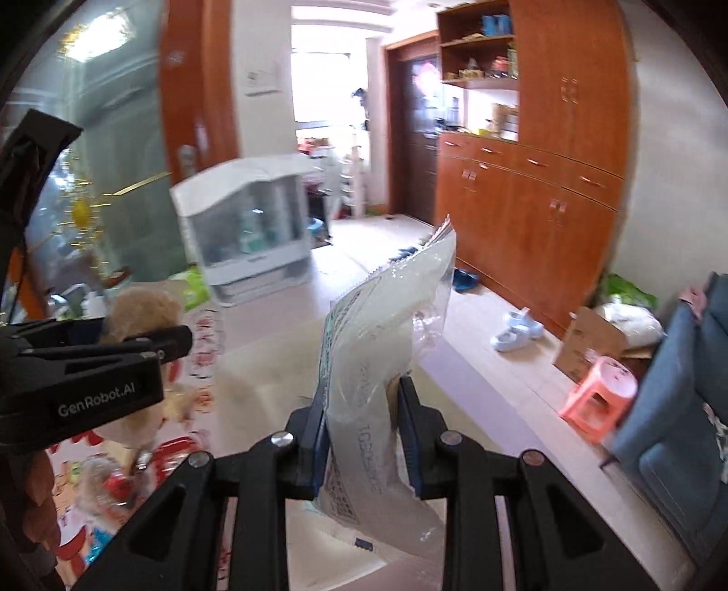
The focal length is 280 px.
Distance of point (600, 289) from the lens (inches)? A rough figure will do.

approx. 42 in

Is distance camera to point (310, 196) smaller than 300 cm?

yes

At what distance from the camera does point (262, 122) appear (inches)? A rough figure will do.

approx. 21 in

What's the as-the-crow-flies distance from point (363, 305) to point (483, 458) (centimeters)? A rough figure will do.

approx. 7 cm

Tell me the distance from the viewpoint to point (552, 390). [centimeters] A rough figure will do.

approx. 108 cm

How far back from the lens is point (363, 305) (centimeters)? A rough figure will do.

approx. 10 cm

